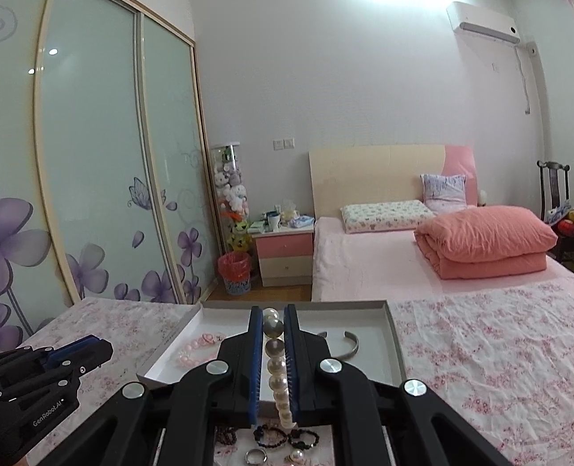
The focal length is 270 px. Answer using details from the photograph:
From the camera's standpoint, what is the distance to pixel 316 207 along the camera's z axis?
221.4cm

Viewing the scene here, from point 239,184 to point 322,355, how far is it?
217.0cm

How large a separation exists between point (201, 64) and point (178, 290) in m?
1.957

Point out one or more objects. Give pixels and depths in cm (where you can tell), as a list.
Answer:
- bedspread [496, 356]: 26.3 cm
- silver ring [256, 457]

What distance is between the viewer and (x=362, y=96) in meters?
2.003

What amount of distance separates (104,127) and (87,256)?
0.655m

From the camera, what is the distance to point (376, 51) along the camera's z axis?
6.123ft

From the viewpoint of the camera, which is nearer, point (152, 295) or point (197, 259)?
point (152, 295)

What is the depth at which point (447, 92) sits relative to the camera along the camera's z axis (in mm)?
1869

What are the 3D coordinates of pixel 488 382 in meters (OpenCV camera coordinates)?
(0.251, 0.177, 0.228)

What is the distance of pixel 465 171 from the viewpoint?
194.4 centimetres

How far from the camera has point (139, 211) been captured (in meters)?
1.388

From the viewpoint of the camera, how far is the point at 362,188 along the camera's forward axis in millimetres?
2131

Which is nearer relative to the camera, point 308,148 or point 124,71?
point 124,71

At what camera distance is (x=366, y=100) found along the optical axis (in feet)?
6.587

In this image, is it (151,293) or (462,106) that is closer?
(151,293)

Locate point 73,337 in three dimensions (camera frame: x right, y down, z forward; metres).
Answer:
(-0.431, 0.209, 0.399)

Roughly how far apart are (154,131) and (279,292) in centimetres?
146.0
